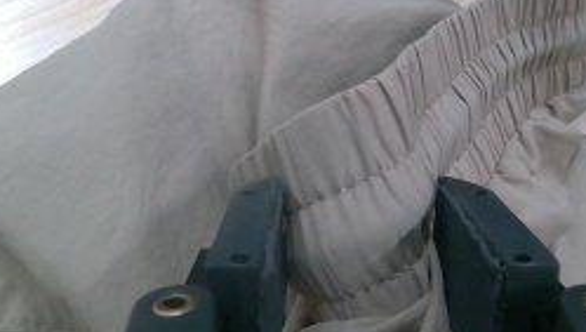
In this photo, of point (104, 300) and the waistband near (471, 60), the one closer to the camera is point (104, 300).
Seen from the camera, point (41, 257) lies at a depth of 12.1 cm.
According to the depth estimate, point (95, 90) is 17.4 cm from the camera.
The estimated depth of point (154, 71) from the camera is 18.7 cm.
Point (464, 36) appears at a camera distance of 15.2 cm.
